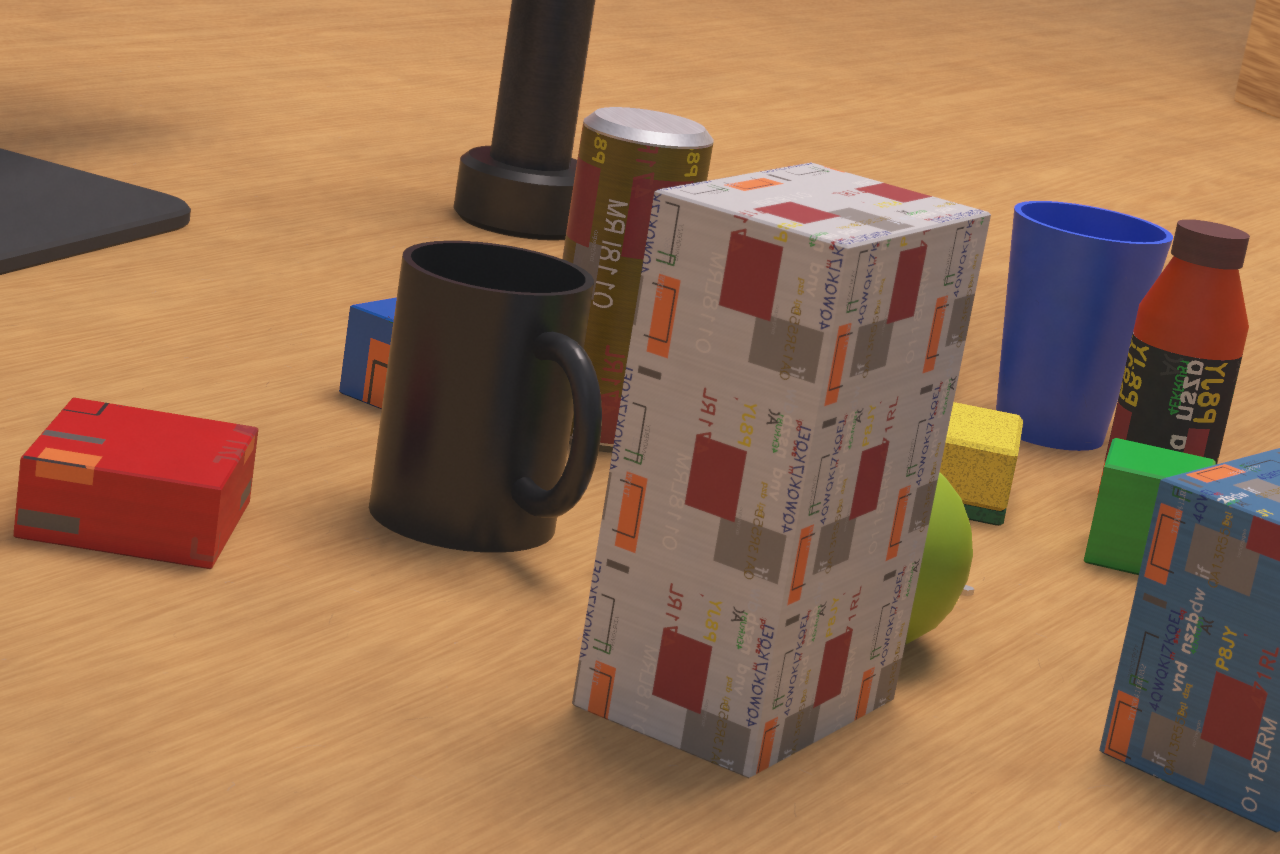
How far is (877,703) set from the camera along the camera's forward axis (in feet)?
2.86

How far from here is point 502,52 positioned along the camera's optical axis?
195.6cm

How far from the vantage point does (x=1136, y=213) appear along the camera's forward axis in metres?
1.75

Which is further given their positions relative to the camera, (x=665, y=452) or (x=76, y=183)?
(x=76, y=183)

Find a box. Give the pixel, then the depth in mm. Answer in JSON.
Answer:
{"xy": [136, 483], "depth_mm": 890}

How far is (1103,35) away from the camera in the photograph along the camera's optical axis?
2.58 metres

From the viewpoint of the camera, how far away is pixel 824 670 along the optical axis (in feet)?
2.71

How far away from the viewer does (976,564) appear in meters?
1.03

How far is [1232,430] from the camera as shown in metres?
1.27

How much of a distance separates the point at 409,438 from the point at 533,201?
475 millimetres

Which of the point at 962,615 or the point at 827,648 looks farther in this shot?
the point at 962,615

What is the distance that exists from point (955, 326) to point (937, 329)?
0.01 m

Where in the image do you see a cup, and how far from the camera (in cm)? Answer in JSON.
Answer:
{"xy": [1072, 317], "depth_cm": 117.1}

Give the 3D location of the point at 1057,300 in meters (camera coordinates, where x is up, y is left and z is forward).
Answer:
(0.056, -0.184, 1.171)

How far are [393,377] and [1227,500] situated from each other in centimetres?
30.2

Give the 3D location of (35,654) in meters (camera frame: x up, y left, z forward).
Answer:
(-0.069, 0.184, 0.810)

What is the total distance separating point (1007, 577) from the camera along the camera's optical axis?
3.341ft

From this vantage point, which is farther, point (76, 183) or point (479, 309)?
point (76, 183)

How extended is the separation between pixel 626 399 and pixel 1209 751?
217 mm
